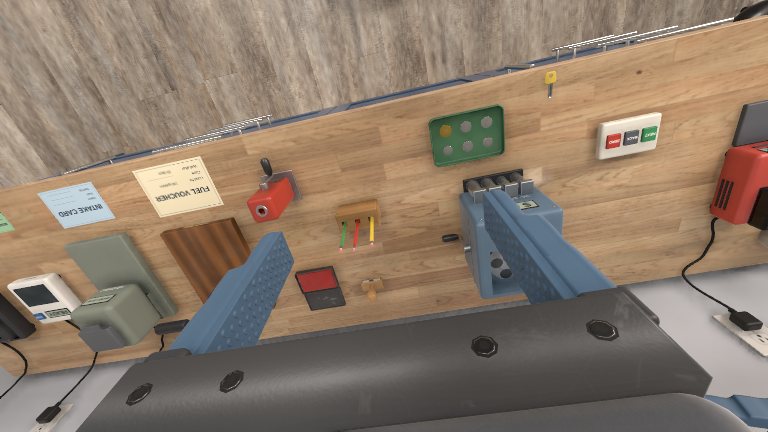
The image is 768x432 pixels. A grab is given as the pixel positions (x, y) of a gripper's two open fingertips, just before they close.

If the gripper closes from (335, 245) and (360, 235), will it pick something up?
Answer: Yes

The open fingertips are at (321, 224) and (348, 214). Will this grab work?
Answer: No

